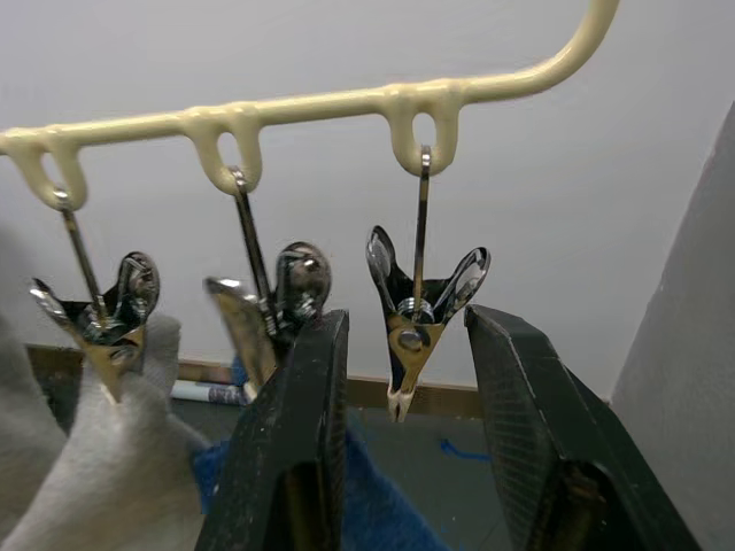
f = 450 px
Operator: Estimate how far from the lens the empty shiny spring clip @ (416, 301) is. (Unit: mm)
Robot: 113mm
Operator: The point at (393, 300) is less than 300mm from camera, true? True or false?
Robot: true
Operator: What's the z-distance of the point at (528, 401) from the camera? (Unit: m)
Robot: 0.069m
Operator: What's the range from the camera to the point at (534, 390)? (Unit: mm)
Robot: 69mm
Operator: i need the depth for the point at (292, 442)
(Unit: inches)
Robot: 2.5in
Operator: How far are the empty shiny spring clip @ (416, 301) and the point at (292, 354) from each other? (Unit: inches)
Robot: 1.7in
